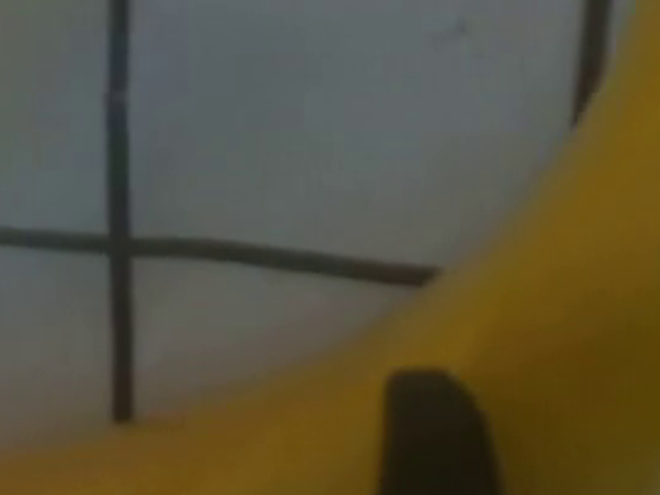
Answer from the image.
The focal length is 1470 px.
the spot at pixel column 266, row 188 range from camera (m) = 0.19
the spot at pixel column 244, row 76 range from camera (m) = 0.18
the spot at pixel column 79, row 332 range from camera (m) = 0.20
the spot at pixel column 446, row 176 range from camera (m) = 0.18
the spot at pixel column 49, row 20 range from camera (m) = 0.19
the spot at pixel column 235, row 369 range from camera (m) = 0.19
